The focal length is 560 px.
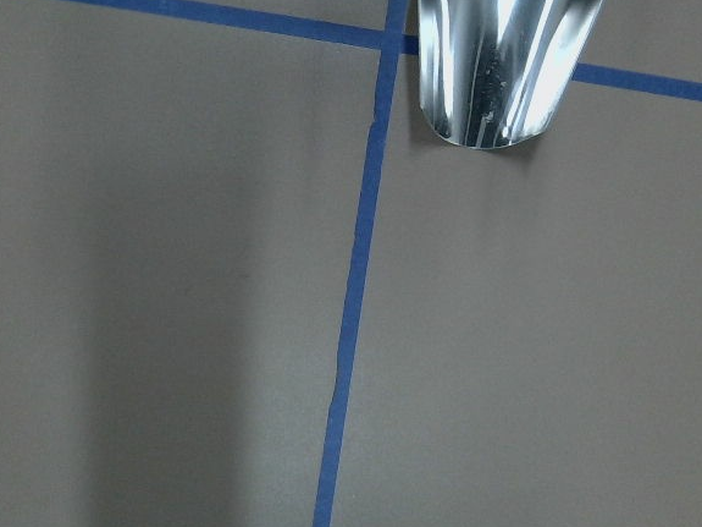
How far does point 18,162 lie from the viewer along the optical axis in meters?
0.306

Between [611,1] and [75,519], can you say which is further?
[75,519]

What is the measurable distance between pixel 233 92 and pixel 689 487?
0.354m

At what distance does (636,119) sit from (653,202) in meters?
0.048

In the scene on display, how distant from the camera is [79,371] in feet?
1.049

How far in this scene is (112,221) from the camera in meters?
0.311

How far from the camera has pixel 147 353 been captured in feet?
1.049

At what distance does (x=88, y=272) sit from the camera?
0.314m

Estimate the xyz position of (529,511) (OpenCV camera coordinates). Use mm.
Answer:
(107, 148, 337)

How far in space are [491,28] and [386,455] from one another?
24.0 cm

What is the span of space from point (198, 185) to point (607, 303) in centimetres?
24.1

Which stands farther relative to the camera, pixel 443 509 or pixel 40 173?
pixel 443 509

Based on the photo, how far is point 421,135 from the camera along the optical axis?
31.0cm

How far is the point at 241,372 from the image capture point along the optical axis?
0.323 m

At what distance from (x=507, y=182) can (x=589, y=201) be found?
48mm

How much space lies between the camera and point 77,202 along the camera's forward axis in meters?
0.309

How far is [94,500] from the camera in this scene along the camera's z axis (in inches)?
12.93

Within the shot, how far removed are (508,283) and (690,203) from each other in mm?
114

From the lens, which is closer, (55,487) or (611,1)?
(611,1)

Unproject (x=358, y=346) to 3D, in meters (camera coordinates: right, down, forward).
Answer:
(0.004, 0.047, 0.323)

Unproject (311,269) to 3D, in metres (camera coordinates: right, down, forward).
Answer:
(-0.022, 0.003, 0.317)
